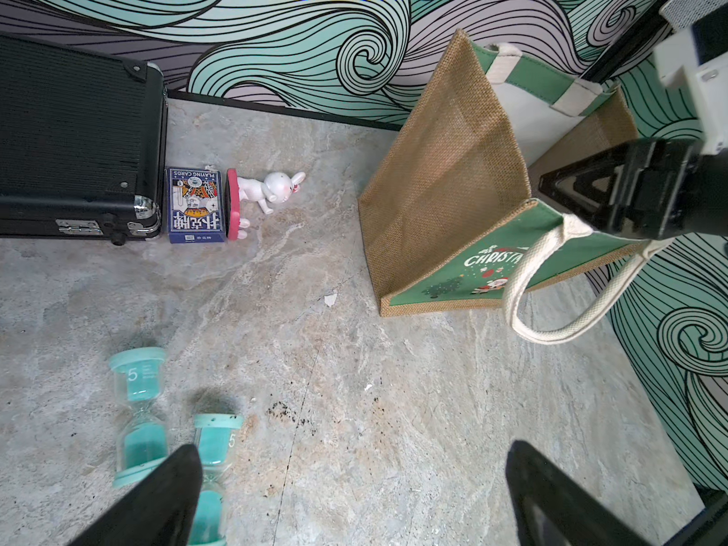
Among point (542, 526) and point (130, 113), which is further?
point (130, 113)

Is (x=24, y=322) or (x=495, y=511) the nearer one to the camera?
(x=24, y=322)

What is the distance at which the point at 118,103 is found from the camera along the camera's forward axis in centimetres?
32.4

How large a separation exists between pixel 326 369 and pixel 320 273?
0.12 m

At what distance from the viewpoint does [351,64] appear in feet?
1.67

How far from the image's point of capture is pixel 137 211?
0.29m

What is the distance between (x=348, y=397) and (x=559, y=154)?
16.11 inches

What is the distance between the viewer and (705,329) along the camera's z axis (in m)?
0.55

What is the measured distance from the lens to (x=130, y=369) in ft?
0.83

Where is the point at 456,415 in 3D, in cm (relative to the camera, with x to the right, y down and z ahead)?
(11.9, 17.4, 39.9)

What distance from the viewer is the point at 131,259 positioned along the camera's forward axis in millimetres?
322

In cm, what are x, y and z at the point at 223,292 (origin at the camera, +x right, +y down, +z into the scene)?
(-16.3, 2.1, 34.7)

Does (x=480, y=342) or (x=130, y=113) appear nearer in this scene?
(x=130, y=113)

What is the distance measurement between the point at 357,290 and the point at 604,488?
1.449ft

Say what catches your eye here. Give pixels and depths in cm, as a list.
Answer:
- white rabbit figurine [269,191]: 38.6 cm

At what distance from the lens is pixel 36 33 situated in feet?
1.16

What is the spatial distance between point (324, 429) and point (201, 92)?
0.49 metres

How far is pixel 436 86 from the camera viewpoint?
0.32 metres
